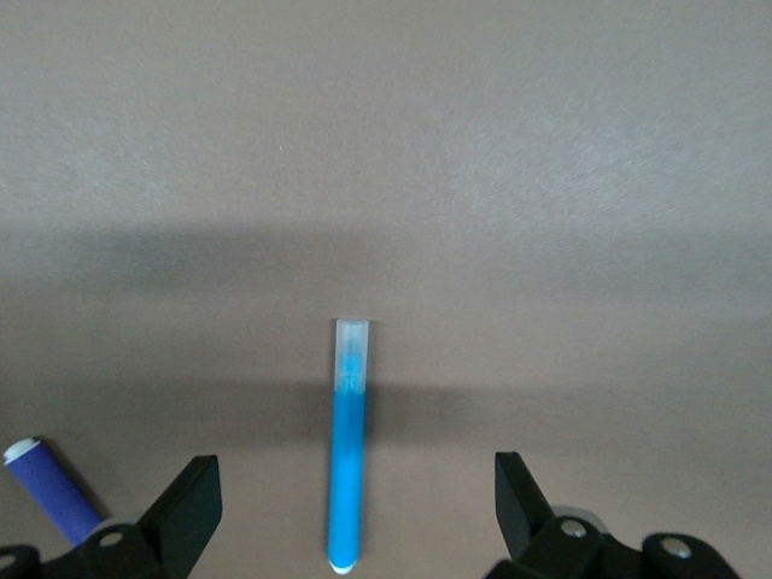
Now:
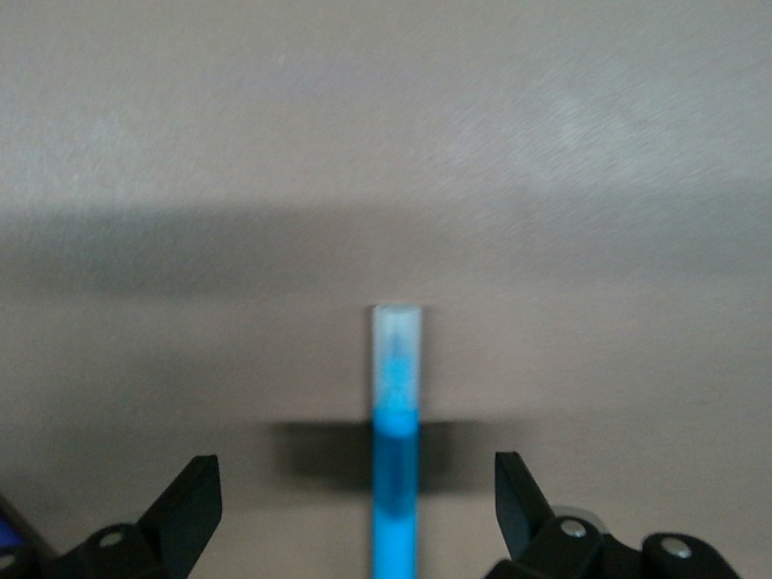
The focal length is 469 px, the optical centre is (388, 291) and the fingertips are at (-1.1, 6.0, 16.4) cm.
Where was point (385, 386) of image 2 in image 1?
[342, 375]
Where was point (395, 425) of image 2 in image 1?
[348, 402]
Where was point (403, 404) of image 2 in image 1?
[355, 388]
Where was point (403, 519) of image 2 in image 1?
[354, 467]
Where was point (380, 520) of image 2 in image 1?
[336, 466]
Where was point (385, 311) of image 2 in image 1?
[344, 323]
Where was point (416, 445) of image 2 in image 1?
[364, 417]
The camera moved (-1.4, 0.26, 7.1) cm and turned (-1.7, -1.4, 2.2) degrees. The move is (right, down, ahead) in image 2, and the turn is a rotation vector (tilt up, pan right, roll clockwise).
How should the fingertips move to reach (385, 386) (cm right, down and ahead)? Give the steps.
In image 1: (342, 375)
Lens distortion: small
Without the rotation = (342, 375) rotated by (1.7, 1.4, -2.2) degrees = (357, 362)
Shift in x = 357 - 385 = -28 px
Pixels from centre = 357 - 388 = -31 px
Depth = (focal length * move right - pixels from centre * move ahead) / shift = (469 * (-1.4) - (-31) * 7.1) / (-28) = (-656.6 - (-220.1)) / (-28) = -436.5 / (-28) = 15.6 cm
Right of the camera = (x - centre x) * depth / focal length = (385 - 388) * 15.6 / 469 = -0.1 cm
Down from the camera = (y - centre y) * depth / focal length = (386 - 291) * 15.6 / 469 = 3.2 cm
From the fingertips = (right, down, depth) - fingertips = (-0.1, 3.2, 15.6) - (-1.1, 6.0, 16.4) = (1.0, -2.8, -0.8) cm
Between the fingers? no
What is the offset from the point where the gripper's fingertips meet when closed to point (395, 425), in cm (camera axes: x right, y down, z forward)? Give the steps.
In image 1: (348, 402)
Lens distortion: small
Without the rotation = (348, 402) rotated by (1.7, 1.4, -2.2) degrees = (364, 388)
Shift in y = 388 - 425 = -37 px
Pixels from centre = 388 - 291 = 97 px
Depth = (focal length * move down - pixels from centre * move ahead) / shift = (469 * 0.26 - 97 * 7.1) / (-37) = (121.94 - 688.7) / (-37) = -566.76 / (-37) = 15.3 cm
Right of the camera = (x - centre x) * depth / focal length = (395 - 388) * 15.3 / 469 = 0.2 cm
Down from the camera = (y - centre y) * depth / focal length = (425 - 291) * 15.3 / 469 = 4.4 cm
From the fingertips = (right, down, depth) - fingertips = (0.2, 4.4, 15.3) - (-1.1, 6.0, 16.4) = (1.3, -1.6, -1.1) cm
Between the fingers? maybe
